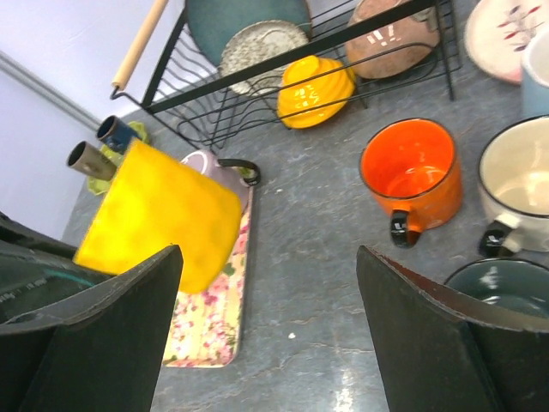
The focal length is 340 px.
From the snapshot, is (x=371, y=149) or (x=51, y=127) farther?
(x=51, y=127)

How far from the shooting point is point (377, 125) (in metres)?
0.451

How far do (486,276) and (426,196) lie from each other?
0.080 meters

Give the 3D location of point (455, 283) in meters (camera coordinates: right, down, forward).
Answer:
(0.136, 0.057, 0.248)

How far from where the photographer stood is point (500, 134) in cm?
27.1

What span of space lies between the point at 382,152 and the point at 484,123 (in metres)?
0.131

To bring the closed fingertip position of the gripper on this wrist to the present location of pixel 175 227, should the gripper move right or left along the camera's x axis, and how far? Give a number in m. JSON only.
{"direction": "left", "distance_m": 0.057}

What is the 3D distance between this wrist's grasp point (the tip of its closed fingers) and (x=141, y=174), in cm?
9.6

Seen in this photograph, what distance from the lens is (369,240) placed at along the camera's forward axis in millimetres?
384

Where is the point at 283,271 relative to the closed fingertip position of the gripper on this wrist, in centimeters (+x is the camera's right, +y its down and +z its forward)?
(1.5, 6.2, 27.7)

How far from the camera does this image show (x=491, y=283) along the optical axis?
242mm

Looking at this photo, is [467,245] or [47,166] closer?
[467,245]

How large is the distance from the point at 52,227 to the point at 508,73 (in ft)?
3.191

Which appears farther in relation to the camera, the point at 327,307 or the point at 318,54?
the point at 318,54

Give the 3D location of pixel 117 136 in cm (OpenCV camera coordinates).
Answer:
(-32.6, -14.8, 70.1)

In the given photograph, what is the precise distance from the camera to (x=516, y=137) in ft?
0.898

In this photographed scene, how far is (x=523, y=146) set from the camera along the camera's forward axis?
281mm

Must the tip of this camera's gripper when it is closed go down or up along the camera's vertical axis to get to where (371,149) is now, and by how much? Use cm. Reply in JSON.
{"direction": "up", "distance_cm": 7.9}

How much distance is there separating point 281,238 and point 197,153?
16.9 centimetres

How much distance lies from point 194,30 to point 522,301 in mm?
585

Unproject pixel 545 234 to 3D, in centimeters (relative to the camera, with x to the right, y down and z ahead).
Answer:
(21.1, 2.2, 25.6)

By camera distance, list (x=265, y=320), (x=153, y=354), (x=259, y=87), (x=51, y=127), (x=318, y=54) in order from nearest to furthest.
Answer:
(x=153, y=354) < (x=265, y=320) < (x=318, y=54) < (x=259, y=87) < (x=51, y=127)

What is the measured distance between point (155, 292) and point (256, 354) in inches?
12.46

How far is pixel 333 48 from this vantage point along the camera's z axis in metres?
0.549

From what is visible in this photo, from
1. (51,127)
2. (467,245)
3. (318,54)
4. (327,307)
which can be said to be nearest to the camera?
(467,245)

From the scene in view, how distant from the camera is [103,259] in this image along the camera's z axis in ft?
0.639

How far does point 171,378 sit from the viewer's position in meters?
0.443
